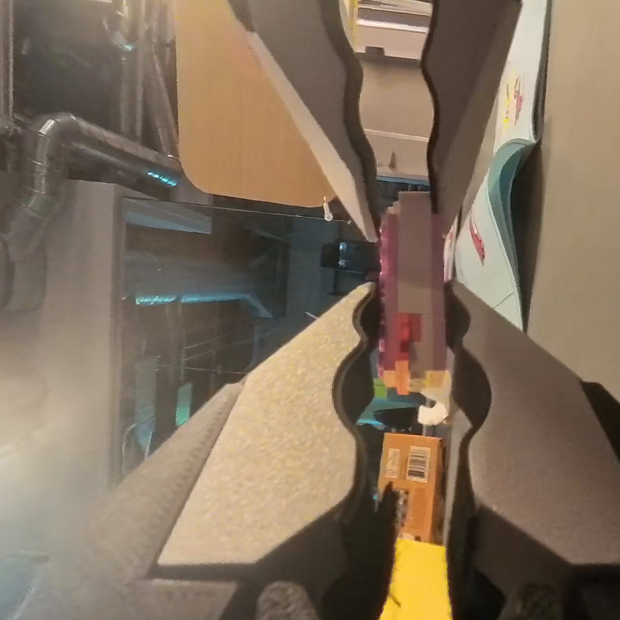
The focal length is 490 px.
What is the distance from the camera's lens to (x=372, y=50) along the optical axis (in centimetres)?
417.3

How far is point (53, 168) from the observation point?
10.004ft

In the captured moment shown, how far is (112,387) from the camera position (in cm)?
326.3

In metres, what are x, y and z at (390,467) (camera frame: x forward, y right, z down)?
(0.467, 0.085, 0.159)

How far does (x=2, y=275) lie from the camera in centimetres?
299.3

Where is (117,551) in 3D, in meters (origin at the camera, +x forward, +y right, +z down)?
(0.070, -0.024, 0.033)

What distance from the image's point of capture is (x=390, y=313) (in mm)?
126

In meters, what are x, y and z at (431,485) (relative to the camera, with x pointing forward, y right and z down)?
(0.439, 0.119, 0.170)

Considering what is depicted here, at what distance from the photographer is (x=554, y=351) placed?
184 mm

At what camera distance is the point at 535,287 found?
22.3cm

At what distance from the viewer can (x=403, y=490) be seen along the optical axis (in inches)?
17.77

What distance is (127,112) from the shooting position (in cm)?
372.6
